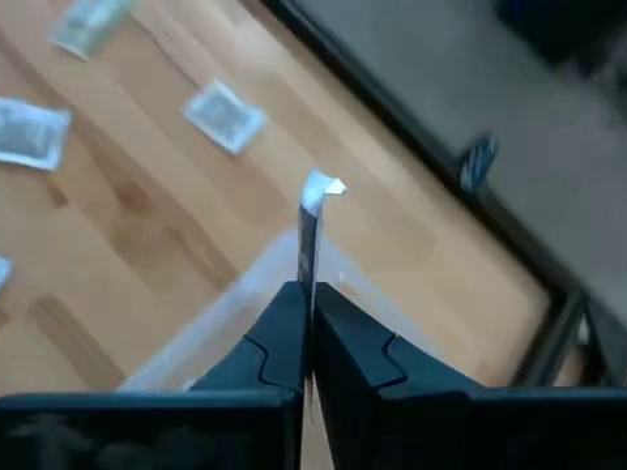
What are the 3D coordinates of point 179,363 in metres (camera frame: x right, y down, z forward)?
(-0.084, 0.080, 0.260)

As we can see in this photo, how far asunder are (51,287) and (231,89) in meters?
0.217

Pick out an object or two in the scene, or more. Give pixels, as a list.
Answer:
- thin white packet (314, 214)

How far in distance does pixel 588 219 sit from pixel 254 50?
6.536ft

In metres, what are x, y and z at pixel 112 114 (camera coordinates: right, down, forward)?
(-0.153, -0.092, 0.311)

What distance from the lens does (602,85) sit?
8.221ft

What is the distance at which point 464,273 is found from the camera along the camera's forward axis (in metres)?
0.386

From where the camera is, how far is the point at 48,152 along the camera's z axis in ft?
0.912

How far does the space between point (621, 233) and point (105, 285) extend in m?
2.278

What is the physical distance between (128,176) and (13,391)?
0.153 meters

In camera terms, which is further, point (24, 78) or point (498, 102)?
point (498, 102)

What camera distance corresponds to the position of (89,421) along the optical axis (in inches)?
1.25

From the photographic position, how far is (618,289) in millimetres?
1824

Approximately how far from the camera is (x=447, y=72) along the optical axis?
199.9 centimetres

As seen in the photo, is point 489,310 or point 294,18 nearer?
point 489,310

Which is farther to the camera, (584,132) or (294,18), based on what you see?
(584,132)

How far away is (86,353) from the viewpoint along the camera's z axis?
0.243 m

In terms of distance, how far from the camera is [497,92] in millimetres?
2092
